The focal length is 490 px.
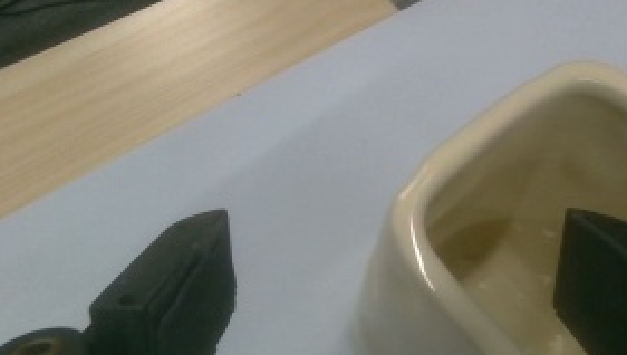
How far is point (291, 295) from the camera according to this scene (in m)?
0.20

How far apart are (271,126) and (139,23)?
0.12 meters

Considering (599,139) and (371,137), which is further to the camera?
(371,137)

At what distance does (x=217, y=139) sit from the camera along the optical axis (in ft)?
0.77

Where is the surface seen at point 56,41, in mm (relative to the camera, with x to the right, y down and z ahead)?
(-571, -302, 1144)

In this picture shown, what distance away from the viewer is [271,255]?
8.11 inches

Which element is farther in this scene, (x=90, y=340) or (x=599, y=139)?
(x=599, y=139)

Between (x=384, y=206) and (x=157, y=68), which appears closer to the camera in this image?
(x=384, y=206)

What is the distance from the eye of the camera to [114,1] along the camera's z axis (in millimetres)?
1212

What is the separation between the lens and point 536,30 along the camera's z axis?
278 mm

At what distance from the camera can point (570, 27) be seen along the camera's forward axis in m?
0.28

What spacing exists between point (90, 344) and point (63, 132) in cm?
21.9

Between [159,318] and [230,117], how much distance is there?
17.8cm

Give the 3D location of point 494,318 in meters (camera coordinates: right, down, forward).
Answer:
(0.075, 0.059, 0.193)

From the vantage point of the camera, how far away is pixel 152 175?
0.734ft

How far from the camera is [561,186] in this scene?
151 mm

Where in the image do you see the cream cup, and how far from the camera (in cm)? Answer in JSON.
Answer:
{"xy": [503, 275], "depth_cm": 20.3}

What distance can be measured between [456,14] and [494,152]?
18.8 centimetres
